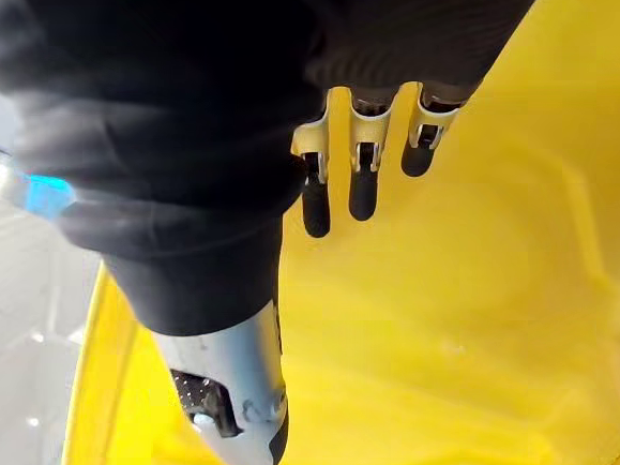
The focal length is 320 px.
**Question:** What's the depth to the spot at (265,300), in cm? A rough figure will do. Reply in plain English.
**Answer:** The range from the camera to the spot at (265,300) is 6 cm.

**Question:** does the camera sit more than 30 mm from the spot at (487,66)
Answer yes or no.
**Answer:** yes

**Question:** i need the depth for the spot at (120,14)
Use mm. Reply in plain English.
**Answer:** From where the picture was taken, the spot at (120,14) is about 36 mm away.

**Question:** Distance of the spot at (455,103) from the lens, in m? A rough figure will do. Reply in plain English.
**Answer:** From where the picture was taken, the spot at (455,103) is about 0.11 m away.

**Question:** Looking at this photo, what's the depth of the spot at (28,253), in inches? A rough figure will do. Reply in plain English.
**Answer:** From the viewpoint of this photo, the spot at (28,253) is 8 in away.

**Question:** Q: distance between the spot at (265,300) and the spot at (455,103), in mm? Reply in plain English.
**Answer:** The real-world distance between the spot at (265,300) and the spot at (455,103) is approximately 93 mm.

